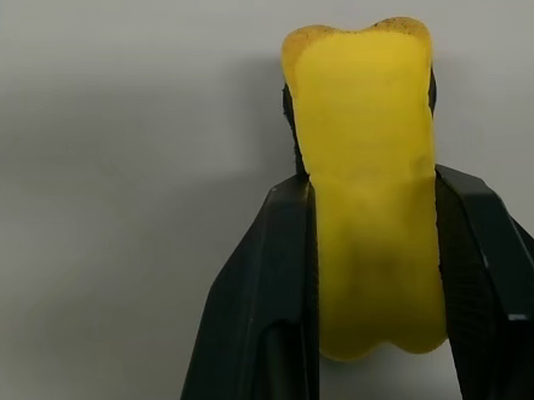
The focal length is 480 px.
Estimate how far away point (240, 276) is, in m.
0.07
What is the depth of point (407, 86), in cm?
9.8
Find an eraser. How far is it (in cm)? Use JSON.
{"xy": [368, 158], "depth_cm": 9.4}
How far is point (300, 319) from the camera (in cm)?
6.1
